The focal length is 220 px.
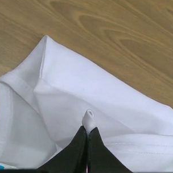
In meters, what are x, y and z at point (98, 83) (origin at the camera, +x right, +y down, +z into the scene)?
(0.013, -0.003, 0.255)

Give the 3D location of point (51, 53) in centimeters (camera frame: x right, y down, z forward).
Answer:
(-3.7, -3.5, 24.2)

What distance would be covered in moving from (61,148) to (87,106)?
5.4 centimetres

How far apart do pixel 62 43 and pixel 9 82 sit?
7.4 cm

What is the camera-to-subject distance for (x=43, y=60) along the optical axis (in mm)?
239

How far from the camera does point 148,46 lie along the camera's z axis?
0.291 metres

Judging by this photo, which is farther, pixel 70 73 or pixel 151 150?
pixel 70 73

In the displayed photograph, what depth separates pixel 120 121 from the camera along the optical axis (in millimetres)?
258

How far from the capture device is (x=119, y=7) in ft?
0.943

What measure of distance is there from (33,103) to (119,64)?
11.2 centimetres

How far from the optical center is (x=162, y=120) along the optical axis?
0.887 ft

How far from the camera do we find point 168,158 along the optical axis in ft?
0.745

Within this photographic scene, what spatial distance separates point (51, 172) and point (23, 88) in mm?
171

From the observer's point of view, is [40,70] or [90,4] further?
[90,4]

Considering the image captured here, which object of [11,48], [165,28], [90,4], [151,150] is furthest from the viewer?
[165,28]

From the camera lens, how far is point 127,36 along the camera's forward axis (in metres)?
0.284

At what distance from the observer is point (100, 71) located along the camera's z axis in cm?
25.9

